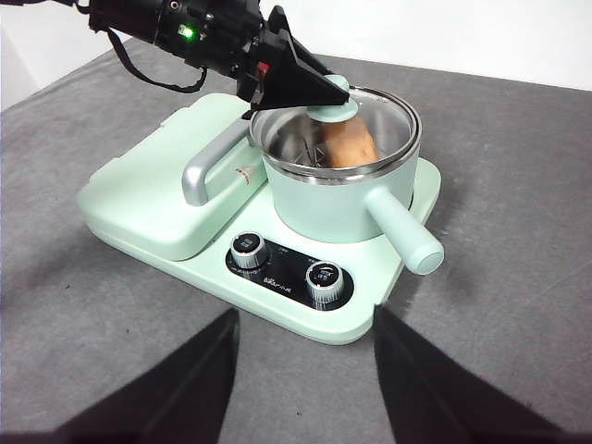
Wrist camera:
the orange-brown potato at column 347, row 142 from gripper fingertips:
0.294 metres
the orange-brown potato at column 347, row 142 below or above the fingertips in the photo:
above
